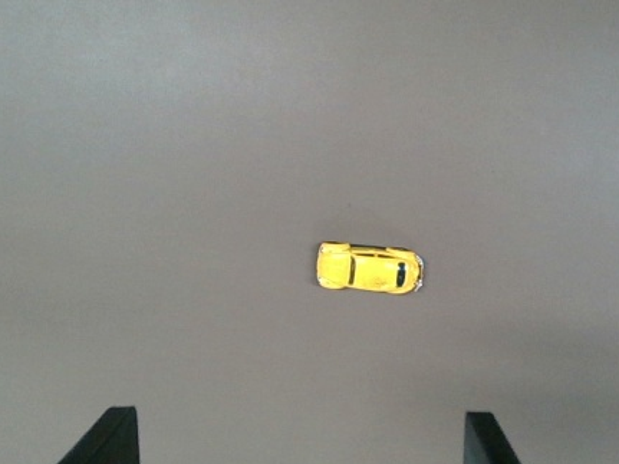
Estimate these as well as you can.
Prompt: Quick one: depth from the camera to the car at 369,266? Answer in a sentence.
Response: The range from the camera to the car at 369,266 is 56.2 centimeters.

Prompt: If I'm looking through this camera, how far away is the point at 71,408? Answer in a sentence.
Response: The camera sees the point at 71,408 at a depth of 65.3 centimeters.

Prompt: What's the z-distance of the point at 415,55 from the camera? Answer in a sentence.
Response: Seen from the camera, the point at 415,55 lies at a depth of 56.2 centimeters.

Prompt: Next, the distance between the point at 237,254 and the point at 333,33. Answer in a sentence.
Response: The segment joining the point at 237,254 and the point at 333,33 has a length of 25.4 centimeters.

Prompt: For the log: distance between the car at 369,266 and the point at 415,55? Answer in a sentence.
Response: distance from the car at 369,266 to the point at 415,55 is roughly 22.2 centimeters

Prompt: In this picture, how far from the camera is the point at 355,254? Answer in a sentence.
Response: The camera sees the point at 355,254 at a depth of 57.0 centimeters.

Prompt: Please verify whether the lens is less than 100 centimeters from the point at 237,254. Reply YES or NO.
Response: YES.

